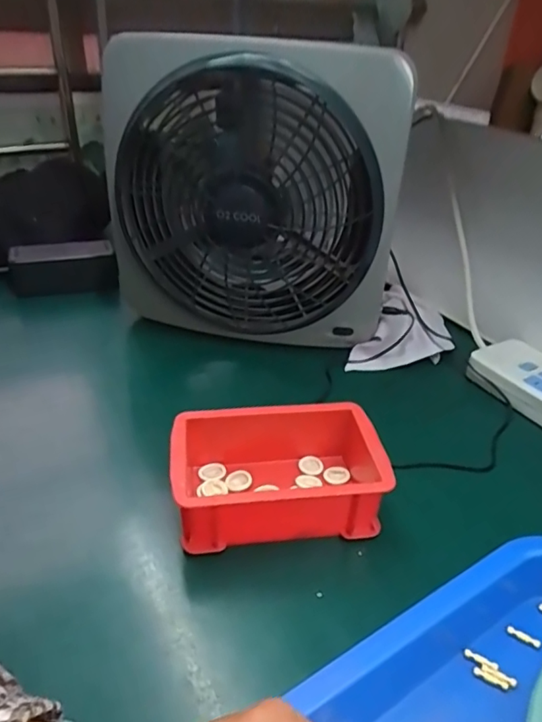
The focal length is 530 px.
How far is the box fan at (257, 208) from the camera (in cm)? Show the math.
Edge pixels: (257, 36), (257, 340)
True span ≈ 31.1 cm
Span in the image = 340 − 36 = 304 px
Distance = focal length × true span / span in the image = 530 × 31.1 / 304 = 54.2 cm
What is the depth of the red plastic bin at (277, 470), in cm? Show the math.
Edge pixels: (170, 485), (392, 464)
True span ≈ 16.4 cm
Span in the image = √((392 − 170)² + (485 − 464)²) = 223 px
Distance = focal length × true span / span in the image = 530 × 16.4 / 223 = 39.0 cm
